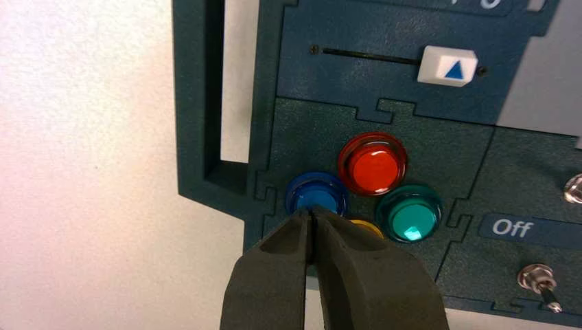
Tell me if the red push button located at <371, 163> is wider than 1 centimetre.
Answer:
Yes.
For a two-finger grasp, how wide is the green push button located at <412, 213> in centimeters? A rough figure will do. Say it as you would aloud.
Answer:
Three centimetres.
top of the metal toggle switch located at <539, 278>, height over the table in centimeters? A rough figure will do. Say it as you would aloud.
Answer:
Ten centimetres.
